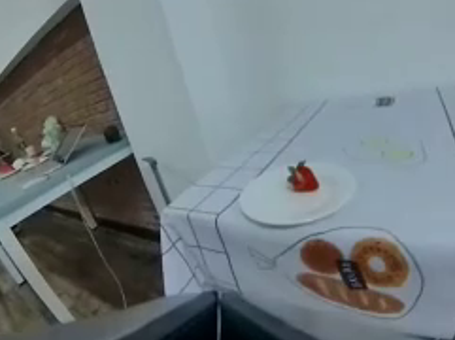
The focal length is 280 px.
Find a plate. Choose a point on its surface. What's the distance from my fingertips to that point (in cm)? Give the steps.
Where the fingertips would meet: at (204, 277), depth: about 10.7 cm
Plate: at (267, 203), depth: about 36.6 cm
Forward = object depth - fingertip depth = 36.6 - 10.7 = 25.9 cm
Right of the fingertips: about 6.6 cm
Down from the fingertips: about 2.5 cm
Total distance = sqrt(forward^2 + right^2 + down^2) = sqrt(25.9^2 + 6.6^2 + 2.5^2) = 26.8 cm
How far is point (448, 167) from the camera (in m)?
0.32
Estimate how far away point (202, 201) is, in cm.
42.5
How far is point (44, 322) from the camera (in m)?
1.13
